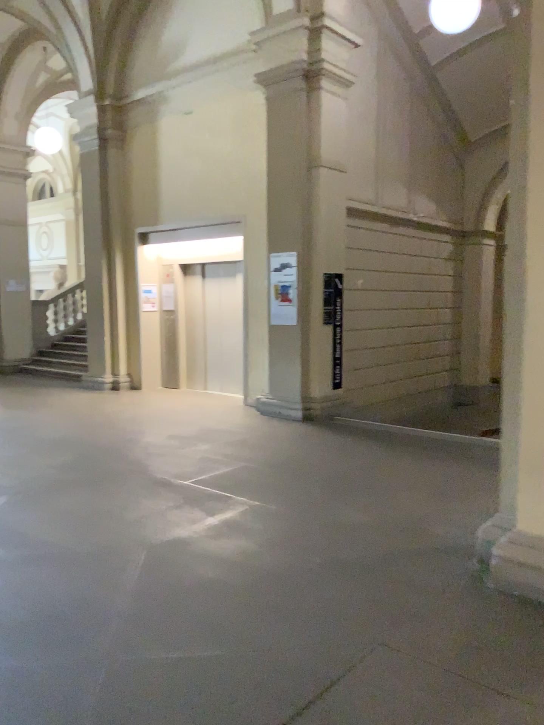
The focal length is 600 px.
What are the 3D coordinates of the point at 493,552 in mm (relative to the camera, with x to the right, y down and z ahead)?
(1130, 987, 3102)

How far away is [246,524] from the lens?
3936 millimetres

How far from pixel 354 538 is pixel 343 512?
1.47 ft

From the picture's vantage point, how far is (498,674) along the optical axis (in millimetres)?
2342

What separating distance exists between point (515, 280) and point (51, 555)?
2975 mm

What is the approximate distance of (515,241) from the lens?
10.2 ft

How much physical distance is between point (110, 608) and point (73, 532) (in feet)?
3.55

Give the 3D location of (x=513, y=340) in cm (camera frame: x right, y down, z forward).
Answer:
(124, -11, 311)

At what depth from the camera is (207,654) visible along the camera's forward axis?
250 centimetres

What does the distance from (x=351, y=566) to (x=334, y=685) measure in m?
1.03

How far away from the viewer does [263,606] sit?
2.88m

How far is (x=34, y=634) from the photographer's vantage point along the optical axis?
104 inches

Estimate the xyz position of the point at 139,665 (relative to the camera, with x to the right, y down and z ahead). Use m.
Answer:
(-0.54, 1.22, 2.42)

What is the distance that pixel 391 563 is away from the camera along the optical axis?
3.33 metres

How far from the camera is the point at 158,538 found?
3.71 metres

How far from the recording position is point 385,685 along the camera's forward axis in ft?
7.50

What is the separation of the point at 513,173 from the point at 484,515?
88.1 inches
